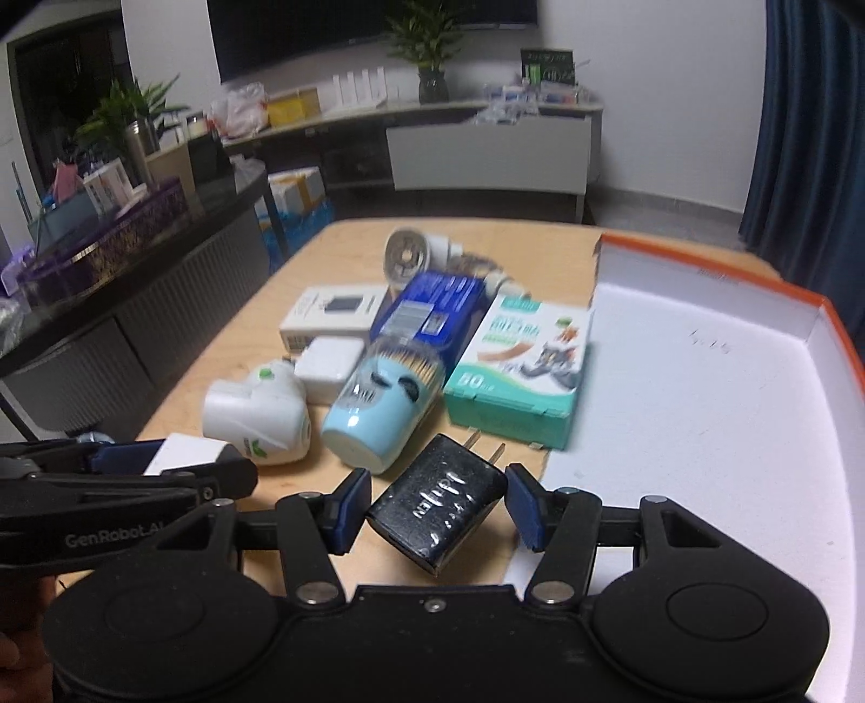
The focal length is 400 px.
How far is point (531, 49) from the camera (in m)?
1.003
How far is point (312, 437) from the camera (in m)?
0.233
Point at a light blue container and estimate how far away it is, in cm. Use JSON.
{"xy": [388, 393], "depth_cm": 20.1}
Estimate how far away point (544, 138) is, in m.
0.930
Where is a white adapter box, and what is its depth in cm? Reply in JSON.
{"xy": [325, 311], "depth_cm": 28.6}
